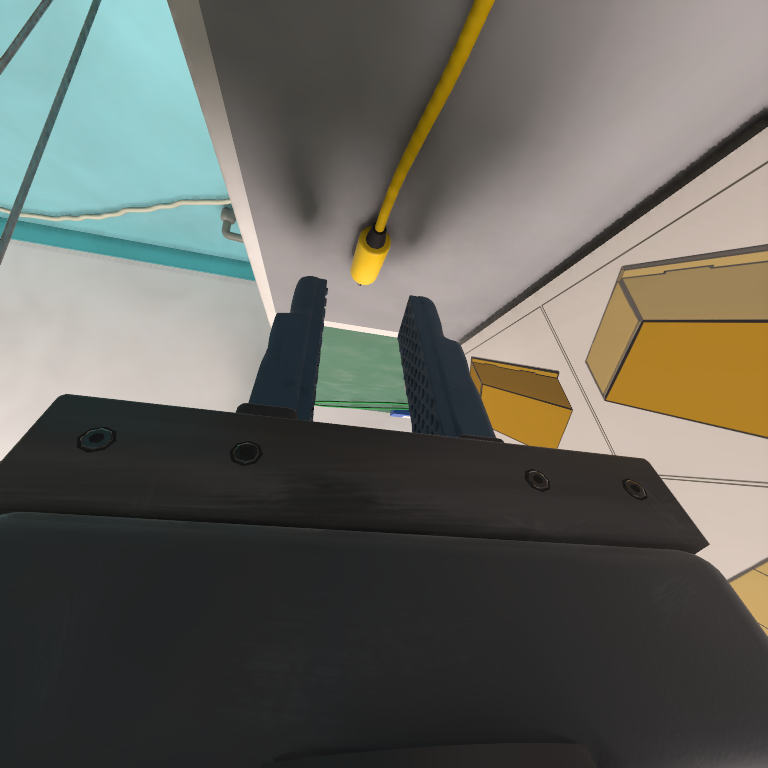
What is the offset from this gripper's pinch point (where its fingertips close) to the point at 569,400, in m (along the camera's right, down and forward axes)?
(0.101, 0.038, 0.040)

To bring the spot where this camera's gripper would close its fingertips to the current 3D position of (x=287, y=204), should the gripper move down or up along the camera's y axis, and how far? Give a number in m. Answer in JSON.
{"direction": "up", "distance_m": 0.039}

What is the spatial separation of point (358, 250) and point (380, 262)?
10 mm

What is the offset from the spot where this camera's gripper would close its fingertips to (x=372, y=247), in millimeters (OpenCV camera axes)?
(3, -24, -1)

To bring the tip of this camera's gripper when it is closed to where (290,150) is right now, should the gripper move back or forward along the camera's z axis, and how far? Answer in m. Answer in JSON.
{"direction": "back", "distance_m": 0.032}

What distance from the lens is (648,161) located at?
0.355 ft

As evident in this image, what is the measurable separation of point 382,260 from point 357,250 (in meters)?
0.011

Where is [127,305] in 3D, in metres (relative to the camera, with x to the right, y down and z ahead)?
(-1.258, -0.385, 1.851)

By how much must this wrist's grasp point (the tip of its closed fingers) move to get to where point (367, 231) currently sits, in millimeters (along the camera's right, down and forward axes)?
(1, -31, 0)

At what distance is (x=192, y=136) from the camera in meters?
1.205

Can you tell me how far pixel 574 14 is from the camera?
76 millimetres

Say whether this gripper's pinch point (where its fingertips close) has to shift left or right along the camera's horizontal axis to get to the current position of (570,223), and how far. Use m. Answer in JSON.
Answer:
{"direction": "right", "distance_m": 0.076}

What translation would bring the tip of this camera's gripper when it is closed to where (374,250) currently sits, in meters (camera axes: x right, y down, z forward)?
(0.004, -0.023, -0.001)

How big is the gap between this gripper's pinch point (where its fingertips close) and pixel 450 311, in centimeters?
9.4

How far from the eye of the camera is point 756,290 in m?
0.103

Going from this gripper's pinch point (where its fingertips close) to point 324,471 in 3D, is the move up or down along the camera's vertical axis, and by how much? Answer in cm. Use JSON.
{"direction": "down", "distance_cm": 4.3}

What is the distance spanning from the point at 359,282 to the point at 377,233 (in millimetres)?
35

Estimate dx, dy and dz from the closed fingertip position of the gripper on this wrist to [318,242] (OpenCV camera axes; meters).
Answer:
(-0.021, -0.033, 0.018)

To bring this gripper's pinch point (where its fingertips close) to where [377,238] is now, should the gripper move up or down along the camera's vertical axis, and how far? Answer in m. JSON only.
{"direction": "up", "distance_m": 0.026}

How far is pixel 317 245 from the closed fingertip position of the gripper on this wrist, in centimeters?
4.5
